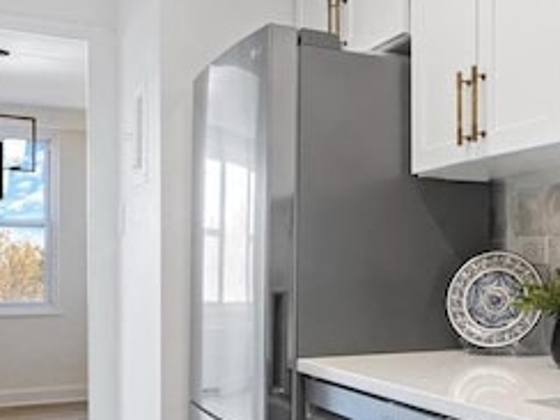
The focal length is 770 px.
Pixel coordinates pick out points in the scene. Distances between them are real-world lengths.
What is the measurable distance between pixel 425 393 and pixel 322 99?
912 millimetres

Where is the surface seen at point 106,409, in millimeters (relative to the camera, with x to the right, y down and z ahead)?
(-731, 859, 3326)

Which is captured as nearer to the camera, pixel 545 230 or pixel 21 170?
pixel 545 230

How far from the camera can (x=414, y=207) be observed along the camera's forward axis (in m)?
2.17

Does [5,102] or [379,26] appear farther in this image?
[5,102]

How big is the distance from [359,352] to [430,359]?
7.7 inches

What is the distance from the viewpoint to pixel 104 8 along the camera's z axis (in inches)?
135

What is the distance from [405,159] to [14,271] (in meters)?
5.24

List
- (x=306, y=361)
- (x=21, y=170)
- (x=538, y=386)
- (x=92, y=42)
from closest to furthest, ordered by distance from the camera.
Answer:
(x=538, y=386) → (x=306, y=361) → (x=92, y=42) → (x=21, y=170)

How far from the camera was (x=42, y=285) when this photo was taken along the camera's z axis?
676 centimetres

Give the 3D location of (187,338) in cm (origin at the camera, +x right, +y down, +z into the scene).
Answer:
(-31, 44, 265)

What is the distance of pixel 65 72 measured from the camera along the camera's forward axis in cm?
554

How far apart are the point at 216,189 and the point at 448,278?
756 millimetres

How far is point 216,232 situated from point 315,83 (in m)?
0.59

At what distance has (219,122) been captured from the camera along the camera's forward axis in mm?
2391

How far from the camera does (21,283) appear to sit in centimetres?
671

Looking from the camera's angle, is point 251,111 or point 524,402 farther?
point 251,111

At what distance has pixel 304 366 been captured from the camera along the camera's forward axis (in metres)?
1.98

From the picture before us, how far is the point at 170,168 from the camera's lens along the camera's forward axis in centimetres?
272

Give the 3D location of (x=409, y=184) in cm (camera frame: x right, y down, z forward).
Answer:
(37, -7, 217)

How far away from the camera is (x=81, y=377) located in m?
6.65

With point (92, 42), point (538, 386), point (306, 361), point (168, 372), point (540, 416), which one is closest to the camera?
point (540, 416)

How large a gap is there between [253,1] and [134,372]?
1465mm
